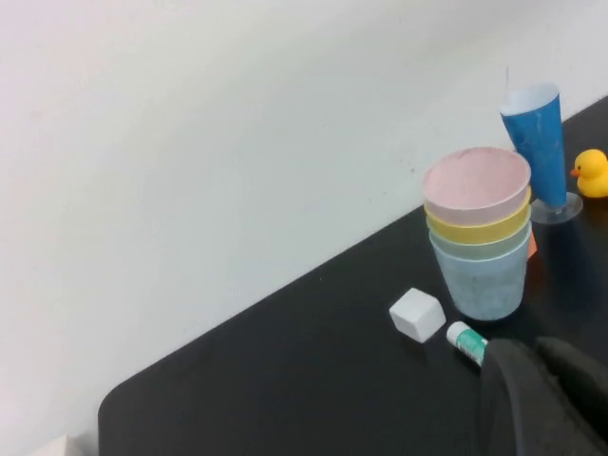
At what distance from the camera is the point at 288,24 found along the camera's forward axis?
57.4cm

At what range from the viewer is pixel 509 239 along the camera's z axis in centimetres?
44.3

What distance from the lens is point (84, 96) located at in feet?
1.742

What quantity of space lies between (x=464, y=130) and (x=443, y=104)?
0.160ft

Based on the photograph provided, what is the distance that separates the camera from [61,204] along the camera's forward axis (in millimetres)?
562

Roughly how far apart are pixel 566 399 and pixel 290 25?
1.776 feet

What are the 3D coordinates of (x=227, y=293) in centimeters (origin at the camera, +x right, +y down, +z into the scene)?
(-9.2, 7.0, 67.6)

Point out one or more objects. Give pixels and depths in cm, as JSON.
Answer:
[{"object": "light blue cup", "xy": [480, 277], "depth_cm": 47.7}, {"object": "yellow cup", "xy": [477, 229], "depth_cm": 43.3}, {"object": "pale pink cup", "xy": [475, 186], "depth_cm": 44.4}]

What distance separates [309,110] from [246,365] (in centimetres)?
27.8

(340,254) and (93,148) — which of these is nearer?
(93,148)

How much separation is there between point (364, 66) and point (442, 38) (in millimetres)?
98

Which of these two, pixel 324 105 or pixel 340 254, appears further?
pixel 340 254

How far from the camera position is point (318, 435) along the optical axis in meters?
0.485

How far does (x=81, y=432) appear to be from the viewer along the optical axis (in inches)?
26.51

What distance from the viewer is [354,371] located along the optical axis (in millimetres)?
530

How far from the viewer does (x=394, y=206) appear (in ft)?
2.356

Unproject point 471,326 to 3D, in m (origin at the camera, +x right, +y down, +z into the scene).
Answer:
(0.148, 0.083, 0.518)

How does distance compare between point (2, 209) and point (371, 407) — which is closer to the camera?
point (371, 407)
